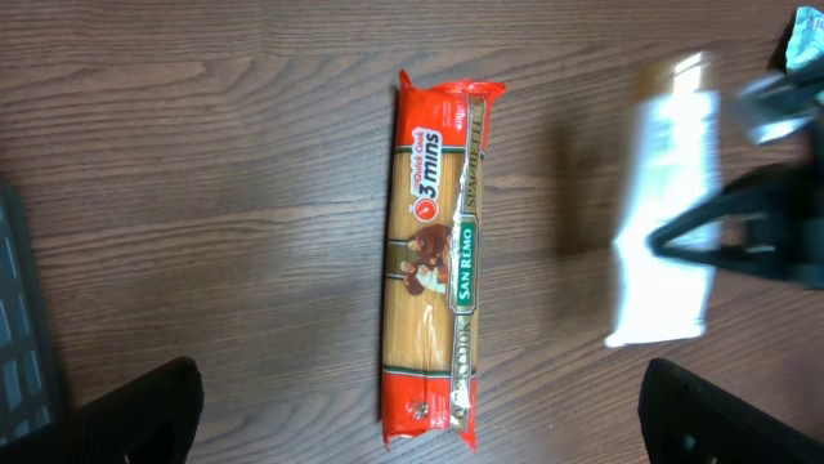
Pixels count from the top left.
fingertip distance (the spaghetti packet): 242 millimetres.
